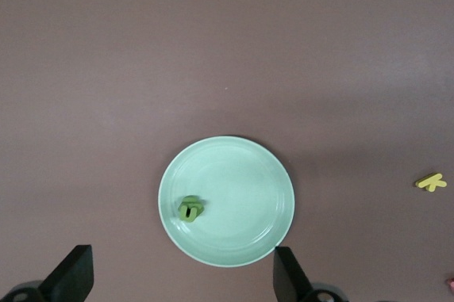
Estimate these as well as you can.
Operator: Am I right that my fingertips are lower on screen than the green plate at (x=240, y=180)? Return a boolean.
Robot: True
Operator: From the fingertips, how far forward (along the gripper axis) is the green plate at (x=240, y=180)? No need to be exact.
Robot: Roughly 30 cm
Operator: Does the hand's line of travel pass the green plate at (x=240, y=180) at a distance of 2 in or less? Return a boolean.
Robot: False
